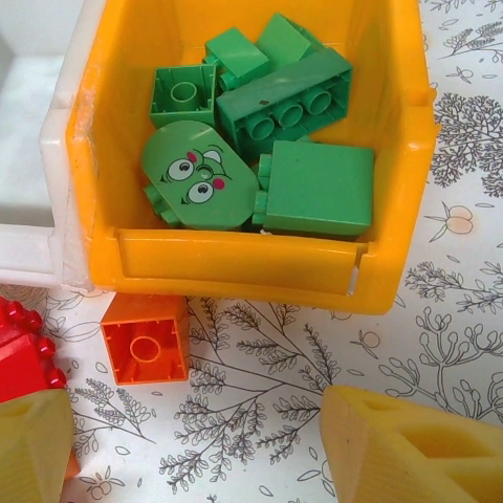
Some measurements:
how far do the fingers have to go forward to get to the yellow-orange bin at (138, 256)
approx. 7.7 cm
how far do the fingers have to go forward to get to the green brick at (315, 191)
approx. 7.8 cm
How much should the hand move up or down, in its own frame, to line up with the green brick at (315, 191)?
2.7 cm up
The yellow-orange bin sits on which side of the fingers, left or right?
left
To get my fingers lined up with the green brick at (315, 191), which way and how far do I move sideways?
4.6 cm to the right
